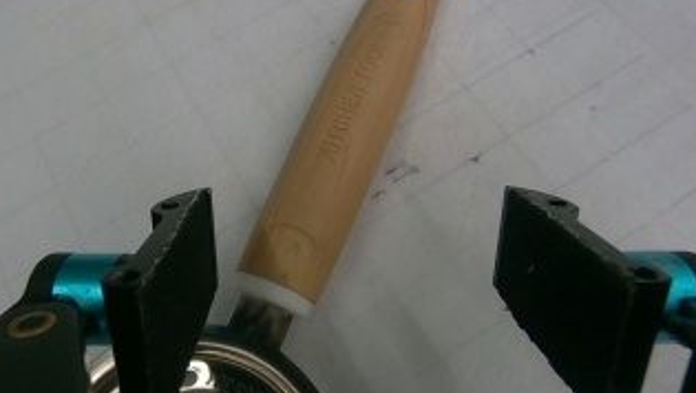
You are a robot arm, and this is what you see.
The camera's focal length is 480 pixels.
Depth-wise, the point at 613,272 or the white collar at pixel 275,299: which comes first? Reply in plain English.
Looking at the point at 613,272 and the white collar at pixel 275,299, what sits nearer the lens is the point at 613,272.
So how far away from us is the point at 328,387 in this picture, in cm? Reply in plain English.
The depth of the point at 328,387 is 11.7 cm.
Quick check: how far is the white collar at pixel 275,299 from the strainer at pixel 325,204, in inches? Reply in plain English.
The segment joining the white collar at pixel 275,299 and the strainer at pixel 325,204 has a length of 1.0 in.
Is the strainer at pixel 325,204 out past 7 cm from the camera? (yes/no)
Yes
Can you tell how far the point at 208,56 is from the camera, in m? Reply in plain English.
The point at 208,56 appears at a camera distance of 0.151 m.
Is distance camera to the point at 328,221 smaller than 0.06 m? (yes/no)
No
